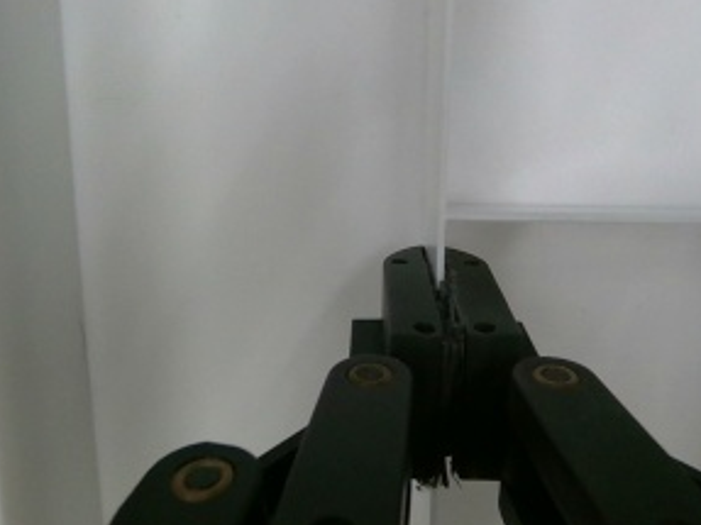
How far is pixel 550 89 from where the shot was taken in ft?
0.522

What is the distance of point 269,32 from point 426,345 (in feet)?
0.407

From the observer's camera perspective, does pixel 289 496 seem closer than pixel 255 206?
Yes

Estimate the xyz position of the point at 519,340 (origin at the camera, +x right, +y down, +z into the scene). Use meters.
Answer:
(0.026, 0.012, 0.080)

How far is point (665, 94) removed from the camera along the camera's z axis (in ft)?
0.520

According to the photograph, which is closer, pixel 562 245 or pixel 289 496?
pixel 289 496

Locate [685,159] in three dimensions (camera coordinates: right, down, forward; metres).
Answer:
(0.105, -0.032, 0.160)

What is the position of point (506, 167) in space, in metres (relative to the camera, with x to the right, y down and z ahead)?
(0.048, -0.029, 0.160)

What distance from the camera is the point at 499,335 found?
0.079m

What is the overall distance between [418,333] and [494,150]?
0.316ft

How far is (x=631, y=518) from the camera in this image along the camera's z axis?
1.86 inches

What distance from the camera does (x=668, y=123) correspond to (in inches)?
6.27

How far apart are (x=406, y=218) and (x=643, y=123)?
0.080 metres

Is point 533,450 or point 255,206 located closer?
point 533,450

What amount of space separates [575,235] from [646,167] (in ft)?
0.104

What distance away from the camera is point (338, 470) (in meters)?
0.056

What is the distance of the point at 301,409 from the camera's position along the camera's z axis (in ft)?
0.576

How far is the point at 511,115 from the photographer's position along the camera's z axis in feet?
0.521

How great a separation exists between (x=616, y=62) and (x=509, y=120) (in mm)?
39

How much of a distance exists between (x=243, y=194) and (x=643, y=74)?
0.131m

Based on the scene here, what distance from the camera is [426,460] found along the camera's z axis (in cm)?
8.2
